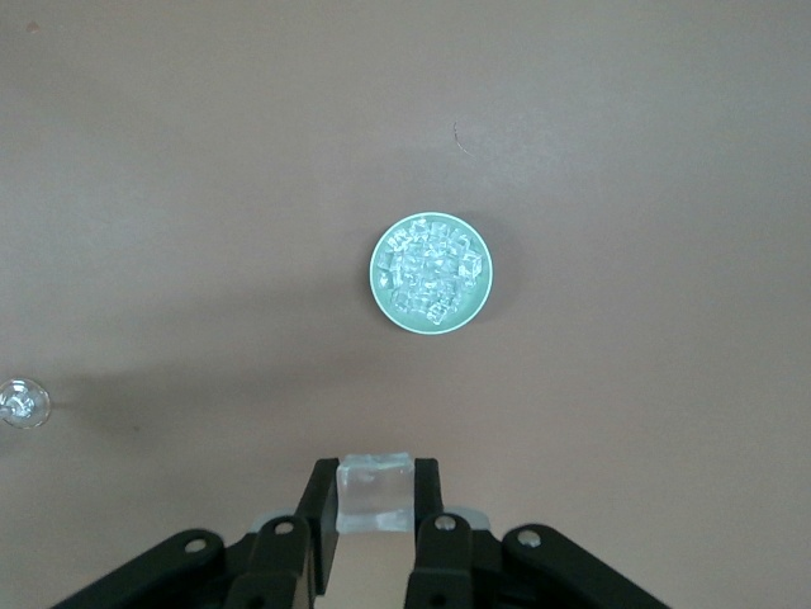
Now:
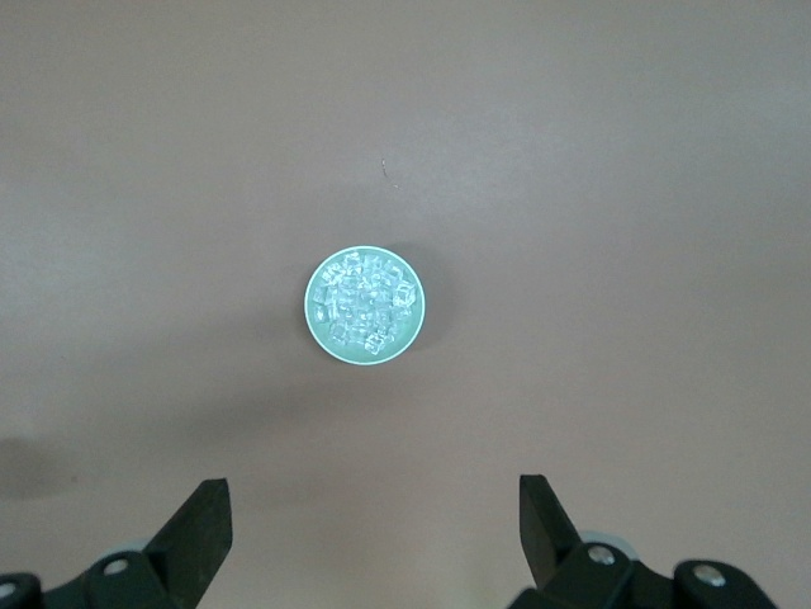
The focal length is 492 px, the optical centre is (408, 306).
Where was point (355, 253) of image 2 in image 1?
[422, 219]
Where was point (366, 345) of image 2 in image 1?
[428, 315]
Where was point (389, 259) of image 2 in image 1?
[457, 227]
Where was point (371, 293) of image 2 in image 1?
[437, 262]
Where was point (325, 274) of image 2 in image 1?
[390, 240]
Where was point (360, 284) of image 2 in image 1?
[426, 252]
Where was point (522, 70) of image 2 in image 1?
[610, 31]
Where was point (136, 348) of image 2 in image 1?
[199, 305]
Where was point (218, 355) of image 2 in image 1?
[279, 317]
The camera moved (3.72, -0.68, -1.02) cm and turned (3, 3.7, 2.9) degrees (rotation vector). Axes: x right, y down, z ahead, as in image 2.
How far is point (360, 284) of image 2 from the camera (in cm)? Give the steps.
Same point in image 1: (426, 252)
Lens distortion: small
Without the rotation = (426, 252) rotated by (-3, -3.7, -2.9) degrees = (392, 278)
Disparity in x = 392 - 360 = 32 px
Pixels from centre = 392 - 408 = -16 px
Depth = (focal length * move right - pixels from centre * move ahead) / disparity = (492 * 3.72 - (-16) * (-1.02)) / 32 = (1830.24 - 16.32) / 32 = 1813.92 / 32 = 56.7 cm
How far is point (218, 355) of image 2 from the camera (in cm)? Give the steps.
Same point in image 1: (279, 317)
Lens distortion: small
Without the rotation = (279, 317) rotated by (-3, -3.7, -2.9) degrees = (245, 351)
Disparity in x = 245 - 218 = 27 px
Pixels from centre = 245 - 408 = -163 px
Depth = (focal length * move right - pixels from centre * move ahead) / disparity = (492 * 3.72 - (-163) * (-1.02)) / 27 = (1830.24 - 166.26) / 27 = 1663.98 / 27 = 61.6 cm
